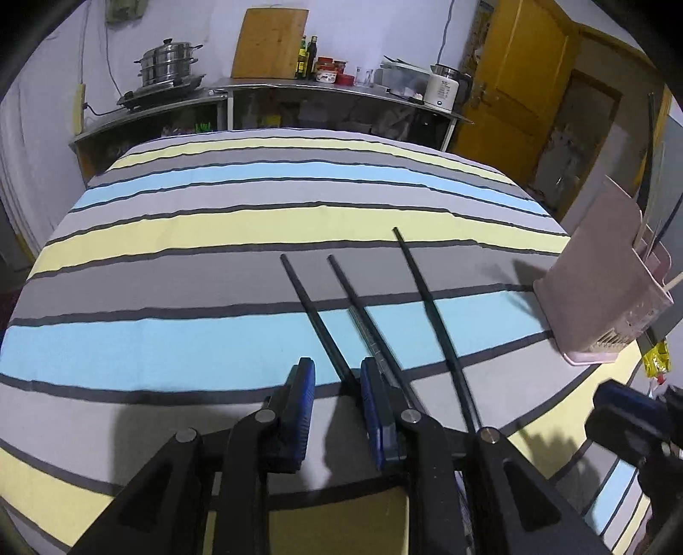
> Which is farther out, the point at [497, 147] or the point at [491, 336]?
point at [497, 147]
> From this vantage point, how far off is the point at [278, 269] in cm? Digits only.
16.5
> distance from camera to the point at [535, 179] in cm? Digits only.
243.6
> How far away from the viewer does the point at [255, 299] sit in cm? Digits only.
14.8
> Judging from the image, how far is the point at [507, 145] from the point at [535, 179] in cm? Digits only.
203.1
